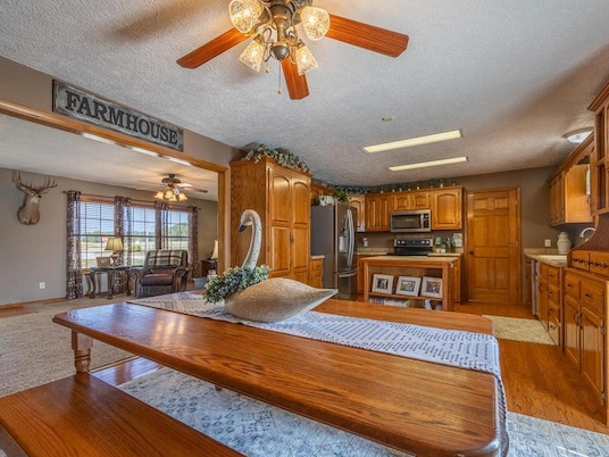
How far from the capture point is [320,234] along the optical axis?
4900mm

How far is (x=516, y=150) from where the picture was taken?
3.87m

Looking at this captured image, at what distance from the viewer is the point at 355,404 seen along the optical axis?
604 mm

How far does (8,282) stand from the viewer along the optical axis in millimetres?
4897

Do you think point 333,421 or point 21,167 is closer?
point 333,421

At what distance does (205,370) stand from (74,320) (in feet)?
2.98

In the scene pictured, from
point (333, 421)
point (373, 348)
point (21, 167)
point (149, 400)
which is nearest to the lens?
point (333, 421)

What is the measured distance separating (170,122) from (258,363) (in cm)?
277

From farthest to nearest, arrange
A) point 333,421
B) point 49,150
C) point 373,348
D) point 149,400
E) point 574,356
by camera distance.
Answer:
point 49,150, point 574,356, point 149,400, point 373,348, point 333,421

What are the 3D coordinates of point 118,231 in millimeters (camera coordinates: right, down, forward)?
(-3875, 63, 6363)

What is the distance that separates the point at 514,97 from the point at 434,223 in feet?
11.0

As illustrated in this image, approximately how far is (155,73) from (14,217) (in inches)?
189

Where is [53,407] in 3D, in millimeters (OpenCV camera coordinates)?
(-958, 685, 1165)

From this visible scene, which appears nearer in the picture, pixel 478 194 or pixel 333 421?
pixel 333 421

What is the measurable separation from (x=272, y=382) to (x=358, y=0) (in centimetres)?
170

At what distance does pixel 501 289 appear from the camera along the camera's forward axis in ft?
16.8

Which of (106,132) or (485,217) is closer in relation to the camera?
(106,132)

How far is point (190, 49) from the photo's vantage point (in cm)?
187

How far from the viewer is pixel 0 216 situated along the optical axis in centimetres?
485

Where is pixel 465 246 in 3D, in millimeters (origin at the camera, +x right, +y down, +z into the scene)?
(2909, 322, 5460)

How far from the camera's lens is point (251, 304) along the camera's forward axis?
1.18 metres

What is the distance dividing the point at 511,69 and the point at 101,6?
247cm

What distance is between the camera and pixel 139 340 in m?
1.01
